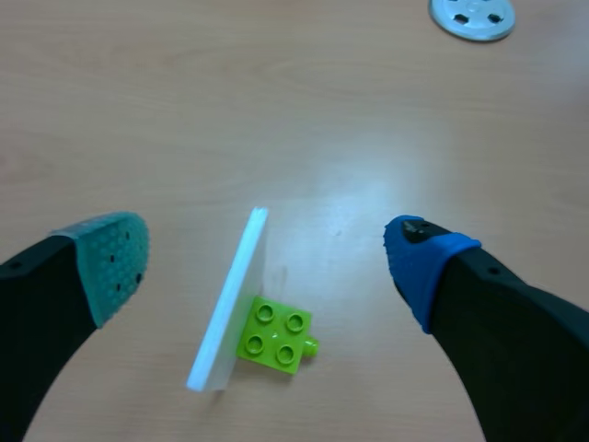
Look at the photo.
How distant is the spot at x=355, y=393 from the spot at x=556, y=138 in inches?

9.8

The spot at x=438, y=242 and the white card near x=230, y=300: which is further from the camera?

white card near x=230, y=300

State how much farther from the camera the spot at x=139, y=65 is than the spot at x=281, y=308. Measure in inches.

3.5

